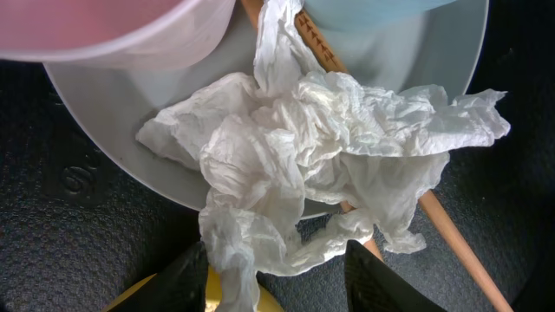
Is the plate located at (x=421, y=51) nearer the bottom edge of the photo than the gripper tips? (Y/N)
N.

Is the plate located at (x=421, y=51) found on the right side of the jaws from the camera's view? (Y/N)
Y.

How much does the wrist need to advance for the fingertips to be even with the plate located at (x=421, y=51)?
8.2cm.

